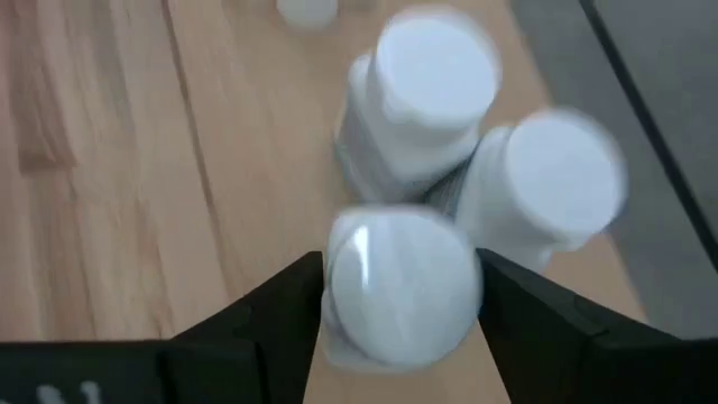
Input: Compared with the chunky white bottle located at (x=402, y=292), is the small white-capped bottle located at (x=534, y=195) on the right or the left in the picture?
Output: Right.
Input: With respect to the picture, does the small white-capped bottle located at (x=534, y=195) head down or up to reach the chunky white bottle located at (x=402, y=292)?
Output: Down.
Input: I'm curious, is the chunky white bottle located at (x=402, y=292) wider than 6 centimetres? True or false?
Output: False.
